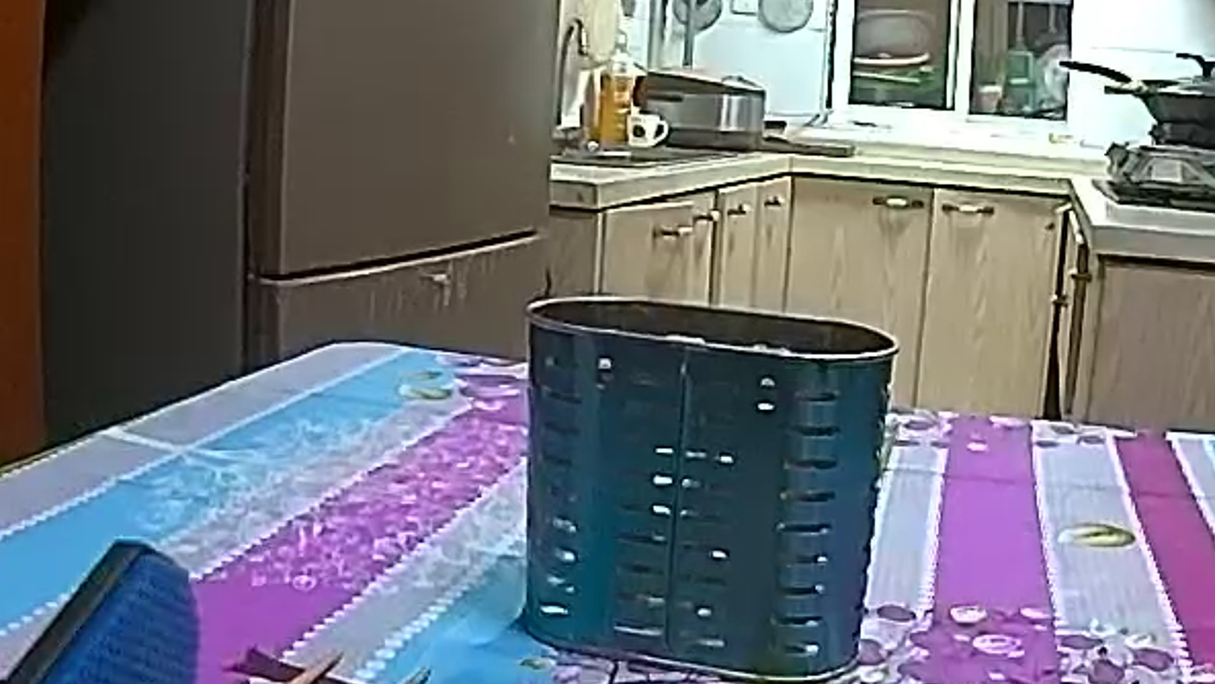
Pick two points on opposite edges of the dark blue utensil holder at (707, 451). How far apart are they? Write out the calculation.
Physical size ~ 14.1 cm
Opposite edges: (528, 471), (872, 508)
Size in pixels = sqrt((872 - 528)**2 + (508 - 471)**2) = 346 px
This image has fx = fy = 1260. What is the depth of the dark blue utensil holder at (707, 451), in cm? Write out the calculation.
Depth = focal length * physical size / size in pixels = 1260 * 14.1 / 346 = 51.3 cm
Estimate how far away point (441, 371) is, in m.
0.95
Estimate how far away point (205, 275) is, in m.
1.17
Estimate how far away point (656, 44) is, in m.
3.82
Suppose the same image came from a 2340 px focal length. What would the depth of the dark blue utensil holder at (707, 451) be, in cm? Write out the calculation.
Depth = focal length * physical size / size in pixels = 2340 * 14.1 / 346 = 95.4 cm
